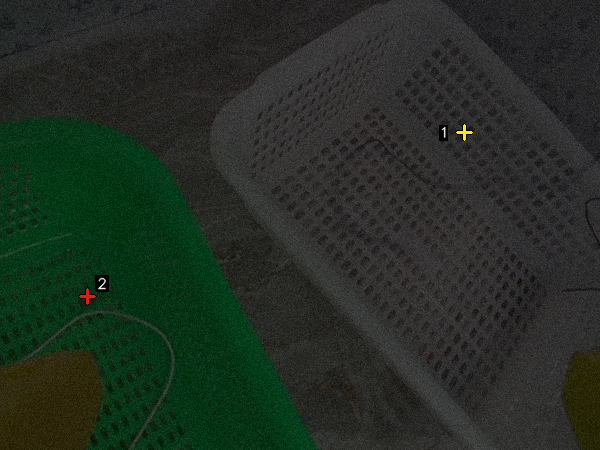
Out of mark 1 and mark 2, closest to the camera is mark 2.
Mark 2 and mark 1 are 35cm apart.
